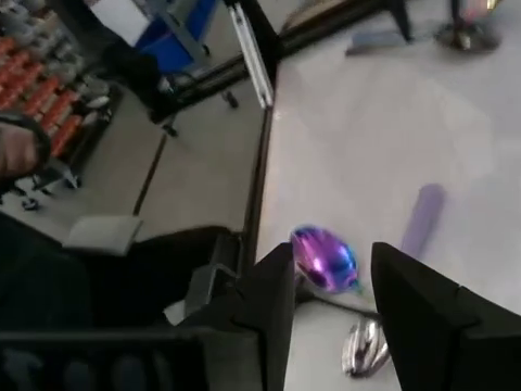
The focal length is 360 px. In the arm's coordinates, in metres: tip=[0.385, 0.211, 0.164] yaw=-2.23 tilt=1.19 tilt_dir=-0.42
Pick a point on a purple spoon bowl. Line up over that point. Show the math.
Purple spoon bowl: pixel (325, 259)
Where the gripper would land: below the image
Gap right in the image ≈ -0.058 m
Gap up in the image ≈ 0.085 m
Image right, in the arm's axes = (cos(yaw), sin(yaw)) = (cos(-2.23), sin(-2.23)) = (-0.612, -0.790)
Image up, in the arm's axes = (-sin(yaw), cos(yaw)) = (0.790, -0.612)
Move = gap right * image right + gap up * image up = -0.058 * (-0.612, -0.790) + 0.085 * (0.790, -0.612) = (0.103, -0.006) m
Goal = tip + move = (0.385, 0.211) + (0.103, -0.006) = (0.488, 0.205) m
Length of the move = sqrt(0.103^2 + (-0.006)^2) = 0.103 m
Lined up already (within 0.02 m)? 0.103 >= 0.02, so no
